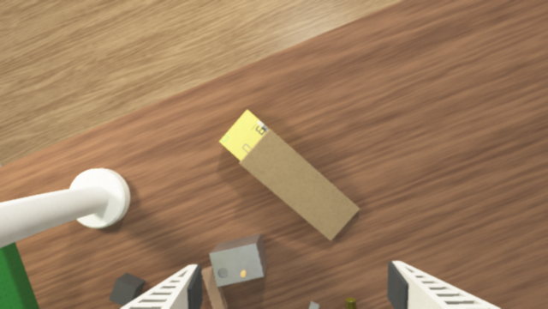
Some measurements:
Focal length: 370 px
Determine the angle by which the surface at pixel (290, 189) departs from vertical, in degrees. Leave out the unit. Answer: 76
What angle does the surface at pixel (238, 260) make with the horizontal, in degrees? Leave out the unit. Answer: 0
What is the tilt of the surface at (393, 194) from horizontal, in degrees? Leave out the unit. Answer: 0
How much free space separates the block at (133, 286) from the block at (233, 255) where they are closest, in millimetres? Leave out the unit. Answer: 127
